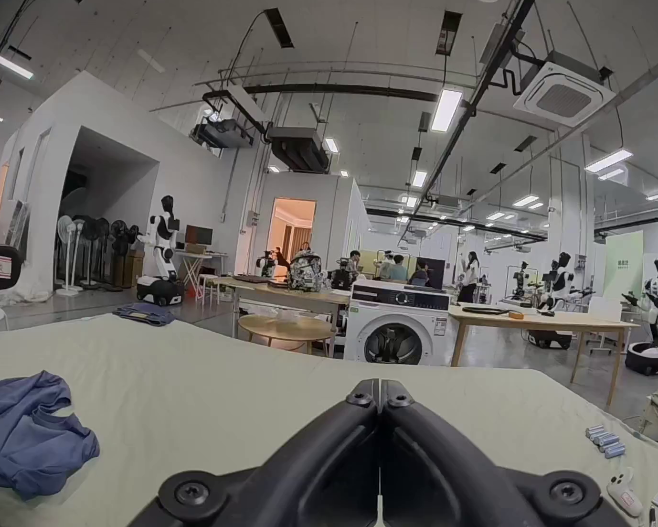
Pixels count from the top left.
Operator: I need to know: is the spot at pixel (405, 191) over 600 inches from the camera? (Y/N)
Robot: N
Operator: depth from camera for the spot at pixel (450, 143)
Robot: about 4.912 metres
